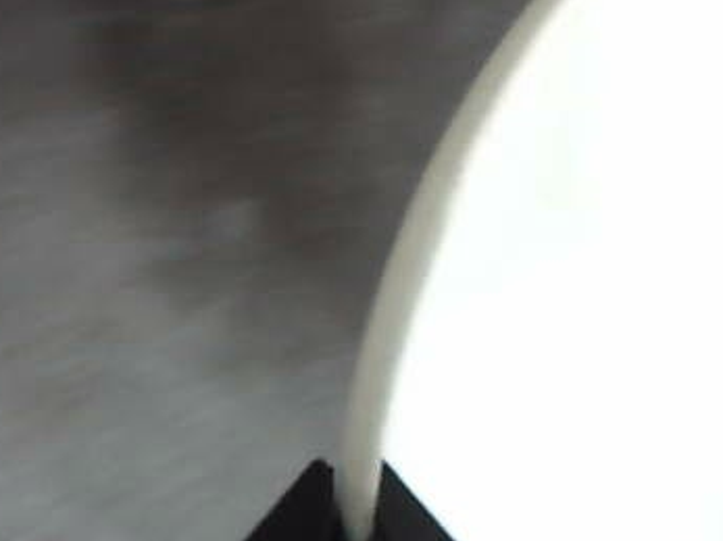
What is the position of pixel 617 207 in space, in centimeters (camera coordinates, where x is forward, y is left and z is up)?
(15.1, -4.1, 1.0)

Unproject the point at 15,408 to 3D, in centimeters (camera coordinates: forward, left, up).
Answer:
(23.1, 8.5, -3.4)

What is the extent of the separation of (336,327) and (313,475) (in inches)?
6.04

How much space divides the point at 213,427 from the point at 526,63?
17.6 centimetres

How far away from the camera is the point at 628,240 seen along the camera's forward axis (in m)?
0.154

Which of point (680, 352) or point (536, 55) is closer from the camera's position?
point (536, 55)

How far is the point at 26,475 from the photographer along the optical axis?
234 mm

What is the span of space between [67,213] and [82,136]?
0.019 metres

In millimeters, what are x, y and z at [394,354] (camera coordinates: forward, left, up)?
(99, -3, -9)

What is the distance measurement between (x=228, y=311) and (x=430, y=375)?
0.426 feet

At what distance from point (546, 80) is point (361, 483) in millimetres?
62

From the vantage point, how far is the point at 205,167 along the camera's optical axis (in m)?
0.248

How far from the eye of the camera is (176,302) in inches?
9.77

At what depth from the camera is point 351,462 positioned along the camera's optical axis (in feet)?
0.350

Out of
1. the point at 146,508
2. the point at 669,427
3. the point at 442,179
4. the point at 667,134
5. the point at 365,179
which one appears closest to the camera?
the point at 442,179

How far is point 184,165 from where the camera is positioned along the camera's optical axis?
0.246 m

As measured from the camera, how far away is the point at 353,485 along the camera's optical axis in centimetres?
10.7

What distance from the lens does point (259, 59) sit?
253 millimetres

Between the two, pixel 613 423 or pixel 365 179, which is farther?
pixel 365 179

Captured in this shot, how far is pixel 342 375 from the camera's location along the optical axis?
0.899 ft

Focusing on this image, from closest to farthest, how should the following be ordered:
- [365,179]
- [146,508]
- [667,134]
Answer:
1. [667,134]
2. [146,508]
3. [365,179]

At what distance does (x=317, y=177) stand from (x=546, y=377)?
12.9 cm

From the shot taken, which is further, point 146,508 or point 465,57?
point 465,57
